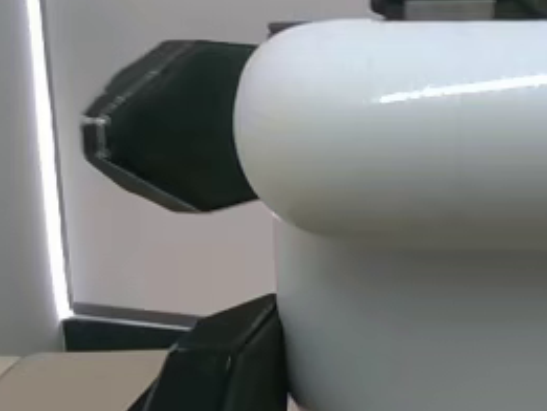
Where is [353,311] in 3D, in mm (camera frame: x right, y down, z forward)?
(9, 12, 91)

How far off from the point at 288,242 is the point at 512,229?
2.6 centimetres

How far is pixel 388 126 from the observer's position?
0.249 ft

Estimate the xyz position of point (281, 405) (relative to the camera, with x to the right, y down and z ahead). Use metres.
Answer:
(0.001, 0.023, 0.096)

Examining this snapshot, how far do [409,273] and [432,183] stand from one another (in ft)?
0.052

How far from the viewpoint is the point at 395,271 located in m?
0.089

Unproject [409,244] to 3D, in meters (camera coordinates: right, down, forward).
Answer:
(0.014, 0.004, 0.082)

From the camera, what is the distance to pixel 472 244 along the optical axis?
80mm

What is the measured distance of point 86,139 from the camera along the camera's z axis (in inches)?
4.93

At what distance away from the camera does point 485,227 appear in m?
0.077

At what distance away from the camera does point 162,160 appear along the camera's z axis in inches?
5.16

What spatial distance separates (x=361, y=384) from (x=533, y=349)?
0.79 inches

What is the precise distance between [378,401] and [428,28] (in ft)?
0.137

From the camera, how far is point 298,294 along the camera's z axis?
9.3 centimetres

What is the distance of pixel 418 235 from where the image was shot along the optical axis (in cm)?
8.0

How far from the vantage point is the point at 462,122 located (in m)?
0.074

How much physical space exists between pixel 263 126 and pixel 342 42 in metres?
0.011
